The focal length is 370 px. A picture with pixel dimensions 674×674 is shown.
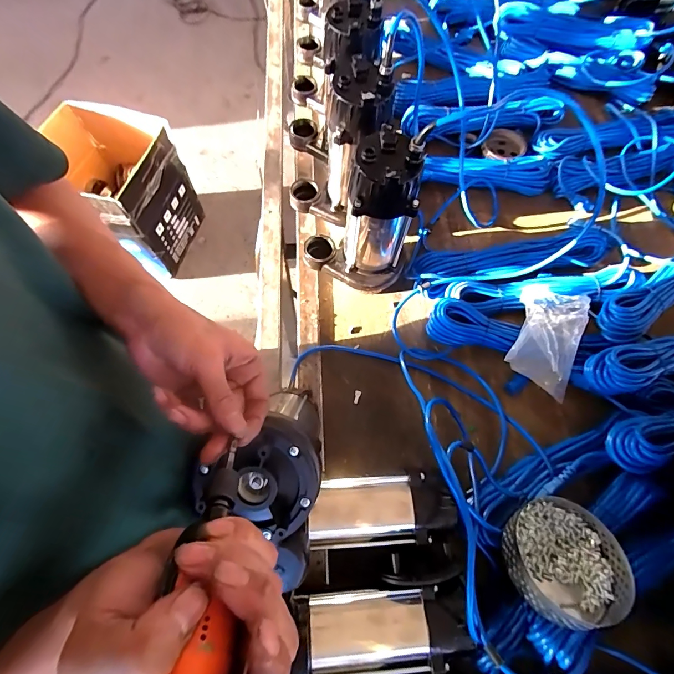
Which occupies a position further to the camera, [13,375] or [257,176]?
[257,176]

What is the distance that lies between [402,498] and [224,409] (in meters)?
0.297

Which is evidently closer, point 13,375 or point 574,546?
point 13,375

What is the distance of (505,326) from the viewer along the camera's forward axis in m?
0.618

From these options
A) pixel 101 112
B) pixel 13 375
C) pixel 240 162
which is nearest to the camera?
pixel 13 375

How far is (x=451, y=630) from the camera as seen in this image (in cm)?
42.8

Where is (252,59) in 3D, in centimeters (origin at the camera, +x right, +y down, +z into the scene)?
(-51.5, -168.9, 227.2)

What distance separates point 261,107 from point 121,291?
2110mm

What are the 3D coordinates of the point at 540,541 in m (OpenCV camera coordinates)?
(0.262, 0.264, 0.481)

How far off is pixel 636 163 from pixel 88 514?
3.576ft

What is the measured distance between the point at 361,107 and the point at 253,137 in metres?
1.720

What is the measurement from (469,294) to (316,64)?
2.135 ft

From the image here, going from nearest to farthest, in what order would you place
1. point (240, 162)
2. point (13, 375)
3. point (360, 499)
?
point (13, 375)
point (360, 499)
point (240, 162)

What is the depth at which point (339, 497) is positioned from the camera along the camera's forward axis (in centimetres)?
47.8

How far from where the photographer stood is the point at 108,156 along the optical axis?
58.21 inches

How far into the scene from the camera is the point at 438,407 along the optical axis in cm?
61.1

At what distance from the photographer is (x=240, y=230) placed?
5.670ft

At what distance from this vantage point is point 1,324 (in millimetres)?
219

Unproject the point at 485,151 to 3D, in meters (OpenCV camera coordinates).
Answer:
(0.321, -0.401, 0.804)

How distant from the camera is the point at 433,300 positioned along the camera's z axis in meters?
0.671

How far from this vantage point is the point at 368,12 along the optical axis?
22.17 inches

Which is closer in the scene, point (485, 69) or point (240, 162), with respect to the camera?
point (485, 69)

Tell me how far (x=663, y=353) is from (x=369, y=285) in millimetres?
458
